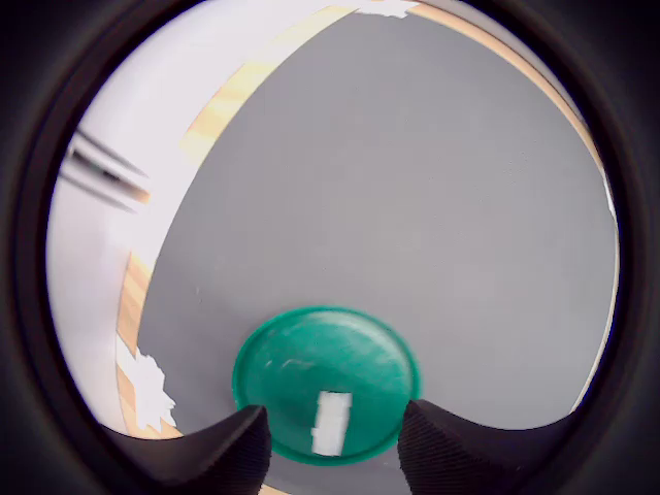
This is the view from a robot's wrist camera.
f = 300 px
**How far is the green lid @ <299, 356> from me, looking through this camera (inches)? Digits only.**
4.7

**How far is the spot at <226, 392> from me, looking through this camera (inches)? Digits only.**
4.8

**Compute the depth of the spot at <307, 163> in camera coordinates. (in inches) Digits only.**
5.1

